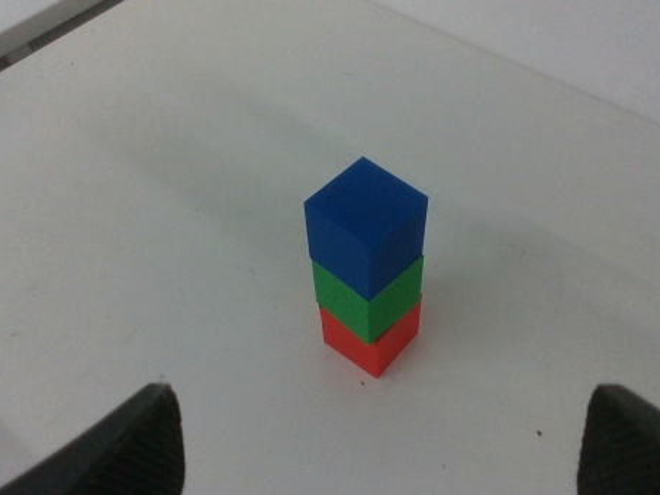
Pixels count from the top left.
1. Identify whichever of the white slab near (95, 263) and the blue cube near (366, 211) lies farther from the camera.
The white slab
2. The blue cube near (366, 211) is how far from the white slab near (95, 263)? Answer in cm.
27 cm
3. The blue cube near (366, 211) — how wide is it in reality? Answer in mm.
70 mm
